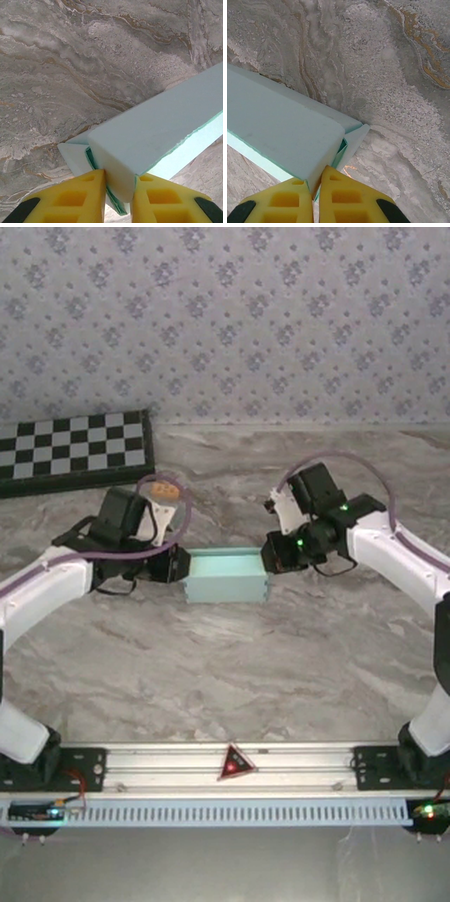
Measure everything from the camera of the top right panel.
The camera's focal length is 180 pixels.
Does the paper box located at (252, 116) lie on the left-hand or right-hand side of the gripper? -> left
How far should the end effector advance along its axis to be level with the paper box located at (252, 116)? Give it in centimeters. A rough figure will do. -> 3
